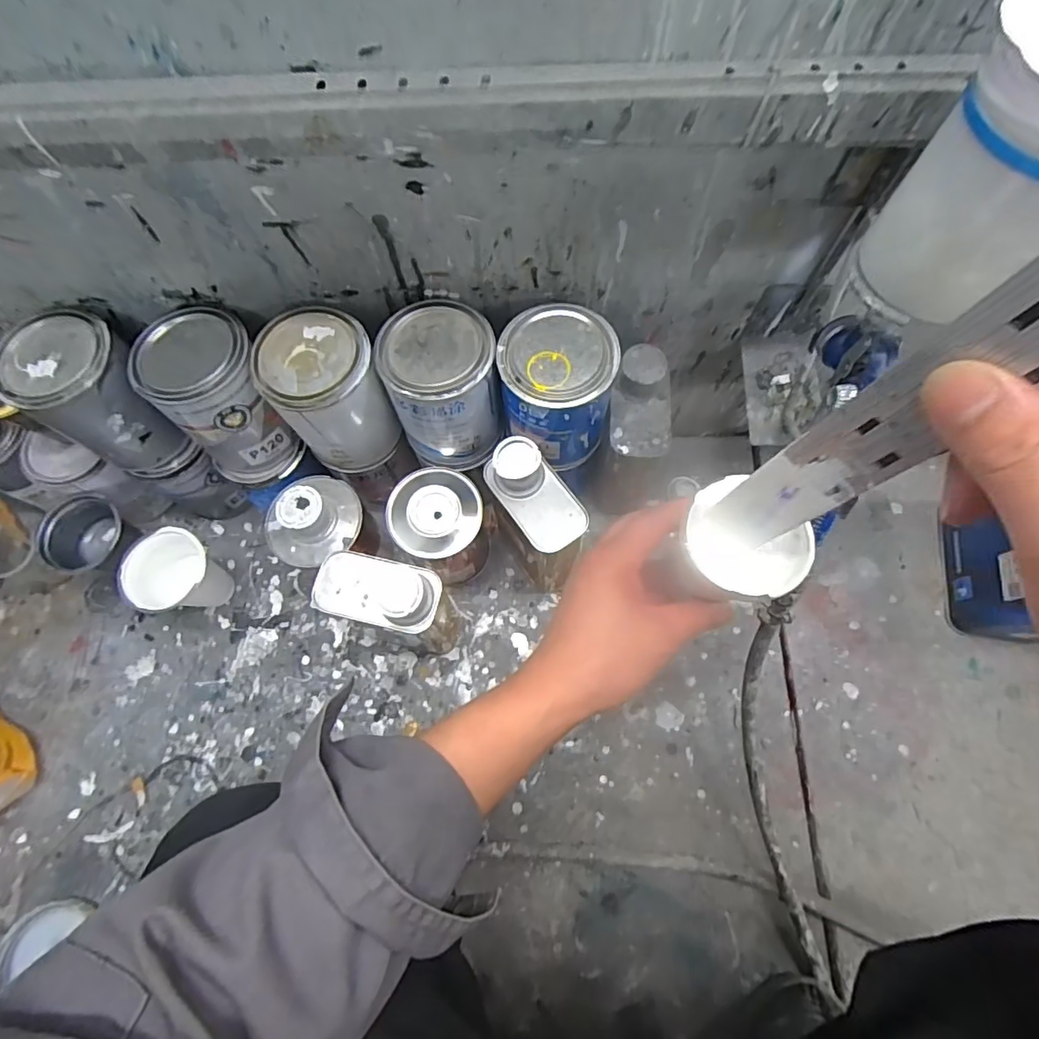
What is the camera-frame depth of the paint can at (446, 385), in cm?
55.1
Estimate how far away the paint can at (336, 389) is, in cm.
54.7
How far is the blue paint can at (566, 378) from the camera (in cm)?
54.7
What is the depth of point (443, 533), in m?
0.582
